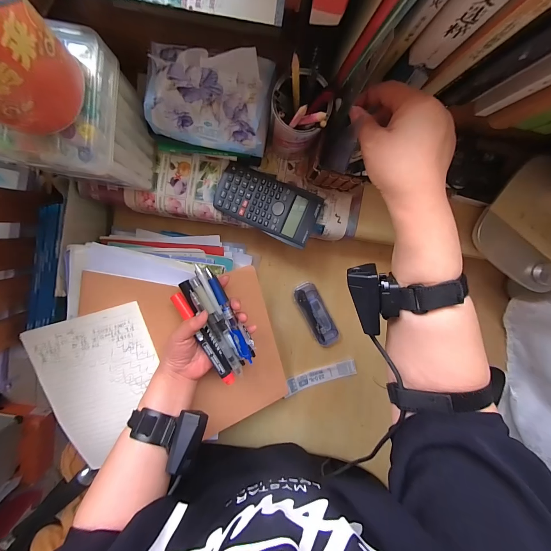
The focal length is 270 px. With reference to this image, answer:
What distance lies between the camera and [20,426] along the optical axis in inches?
47.38

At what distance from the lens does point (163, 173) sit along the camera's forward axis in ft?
1.33

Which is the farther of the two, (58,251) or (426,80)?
(58,251)

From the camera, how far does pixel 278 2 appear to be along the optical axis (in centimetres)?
20.7

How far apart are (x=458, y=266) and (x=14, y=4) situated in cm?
36.7

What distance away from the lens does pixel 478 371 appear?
25.5 centimetres

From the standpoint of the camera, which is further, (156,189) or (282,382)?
(282,382)

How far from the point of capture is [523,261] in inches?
16.90

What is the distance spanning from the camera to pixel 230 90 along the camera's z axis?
28.8 centimetres

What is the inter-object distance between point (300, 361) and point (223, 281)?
262mm

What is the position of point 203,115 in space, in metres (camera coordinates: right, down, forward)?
(-0.084, -0.186, 0.316)

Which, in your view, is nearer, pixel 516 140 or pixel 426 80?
pixel 426 80

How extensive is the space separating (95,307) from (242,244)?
251mm

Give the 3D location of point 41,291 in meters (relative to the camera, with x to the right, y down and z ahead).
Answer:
(-0.354, 0.023, 0.417)

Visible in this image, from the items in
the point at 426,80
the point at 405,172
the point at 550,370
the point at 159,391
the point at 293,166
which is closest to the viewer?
the point at 405,172

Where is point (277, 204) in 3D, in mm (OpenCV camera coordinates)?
(2, -106, 406)

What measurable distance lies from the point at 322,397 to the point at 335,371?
0.06 m

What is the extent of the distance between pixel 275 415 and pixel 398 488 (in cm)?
32.4

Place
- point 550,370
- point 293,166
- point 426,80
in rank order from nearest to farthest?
point 426,80, point 293,166, point 550,370

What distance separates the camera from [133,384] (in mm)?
425

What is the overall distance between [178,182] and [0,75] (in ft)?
0.78

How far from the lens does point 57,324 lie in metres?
0.40

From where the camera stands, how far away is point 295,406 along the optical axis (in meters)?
0.57
